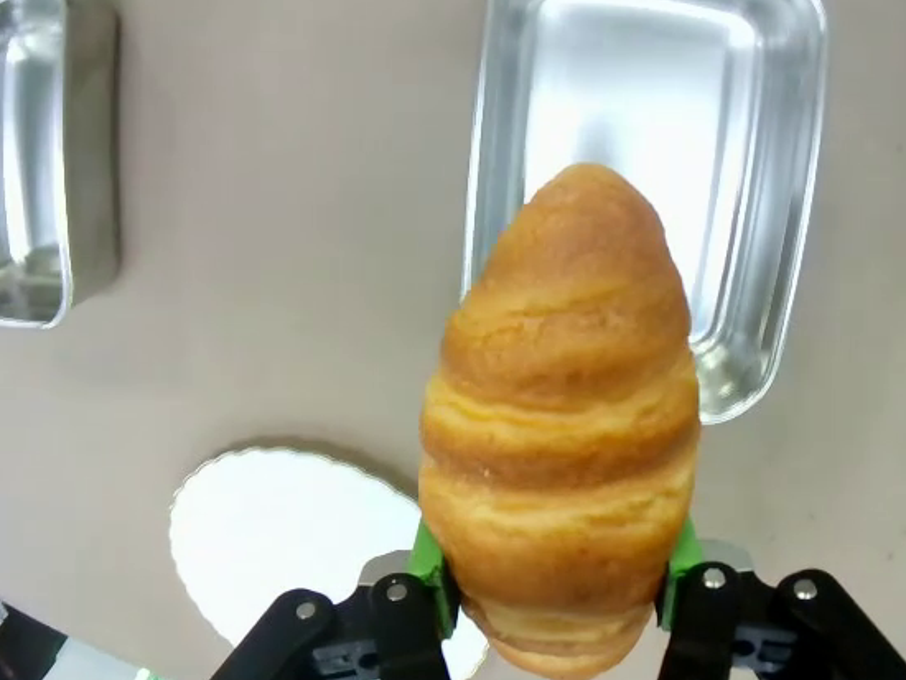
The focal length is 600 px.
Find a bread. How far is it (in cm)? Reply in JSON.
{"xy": [562, 417], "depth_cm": 10.9}
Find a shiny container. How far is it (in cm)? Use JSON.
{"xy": [656, 58], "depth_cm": 23.7}
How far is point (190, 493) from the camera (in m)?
0.32
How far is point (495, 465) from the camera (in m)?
0.11
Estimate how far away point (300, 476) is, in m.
0.31
